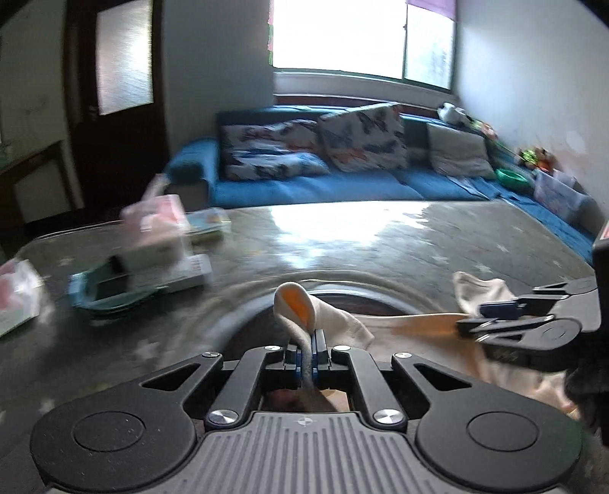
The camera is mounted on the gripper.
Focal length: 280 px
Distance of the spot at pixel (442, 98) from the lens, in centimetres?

About 247 cm.

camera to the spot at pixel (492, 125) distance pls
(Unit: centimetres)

210 cm, roughly.

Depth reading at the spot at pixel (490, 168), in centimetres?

183 cm, roughly.

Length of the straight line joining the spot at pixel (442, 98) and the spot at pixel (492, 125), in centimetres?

About 68 cm, straight-line.

